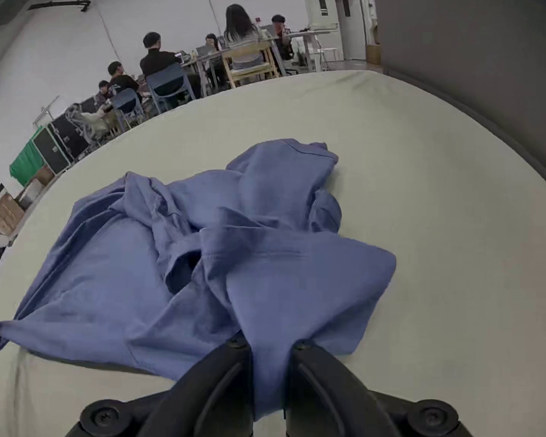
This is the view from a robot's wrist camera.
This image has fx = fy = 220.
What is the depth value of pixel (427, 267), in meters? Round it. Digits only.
0.16
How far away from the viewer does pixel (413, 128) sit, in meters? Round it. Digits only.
0.35
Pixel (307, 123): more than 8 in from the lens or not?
Yes
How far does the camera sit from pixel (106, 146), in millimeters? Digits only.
915
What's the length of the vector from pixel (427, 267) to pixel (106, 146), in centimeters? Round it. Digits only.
136
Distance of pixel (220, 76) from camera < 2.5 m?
No
